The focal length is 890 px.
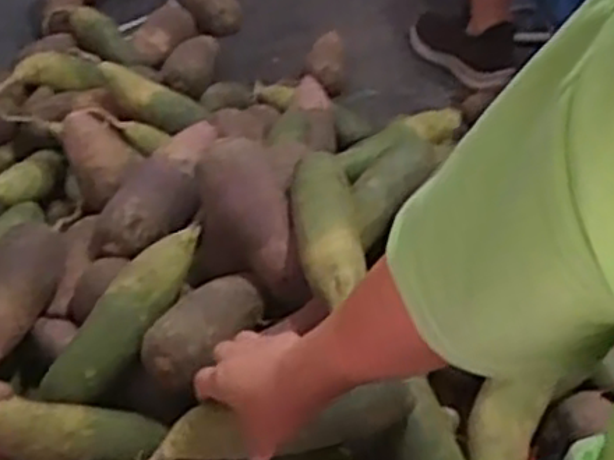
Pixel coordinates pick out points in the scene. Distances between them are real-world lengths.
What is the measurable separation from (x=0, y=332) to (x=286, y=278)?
0.270 m

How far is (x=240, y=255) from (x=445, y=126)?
0.304 metres

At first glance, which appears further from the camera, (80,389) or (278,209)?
(278,209)

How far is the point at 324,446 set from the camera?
70.9 centimetres

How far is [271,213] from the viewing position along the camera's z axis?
0.839 m

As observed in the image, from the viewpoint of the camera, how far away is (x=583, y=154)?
26.9 cm

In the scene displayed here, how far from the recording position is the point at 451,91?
56.64 inches

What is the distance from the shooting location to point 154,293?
2.630 ft

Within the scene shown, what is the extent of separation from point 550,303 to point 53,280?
661 mm

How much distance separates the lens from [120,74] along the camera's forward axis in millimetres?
1124

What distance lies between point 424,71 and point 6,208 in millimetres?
783

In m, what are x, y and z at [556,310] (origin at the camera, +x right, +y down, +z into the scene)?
(0.085, 0.028, 0.317)

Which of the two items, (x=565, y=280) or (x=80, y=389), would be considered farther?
(x=80, y=389)

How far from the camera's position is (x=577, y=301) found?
0.305 meters

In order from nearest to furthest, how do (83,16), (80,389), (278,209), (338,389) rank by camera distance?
(338,389), (80,389), (278,209), (83,16)

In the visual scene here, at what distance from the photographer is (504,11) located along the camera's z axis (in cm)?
148.2

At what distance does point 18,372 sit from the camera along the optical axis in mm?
864

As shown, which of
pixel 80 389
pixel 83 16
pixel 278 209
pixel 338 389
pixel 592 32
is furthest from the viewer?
pixel 83 16

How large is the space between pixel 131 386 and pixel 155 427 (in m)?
0.043

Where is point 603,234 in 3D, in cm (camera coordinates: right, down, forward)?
(8.5, 0.2, 26.8)

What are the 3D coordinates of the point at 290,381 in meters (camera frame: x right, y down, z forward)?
(-0.011, 0.100, 0.588)

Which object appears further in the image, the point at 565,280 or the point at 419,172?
the point at 419,172

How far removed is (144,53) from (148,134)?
32.0 cm
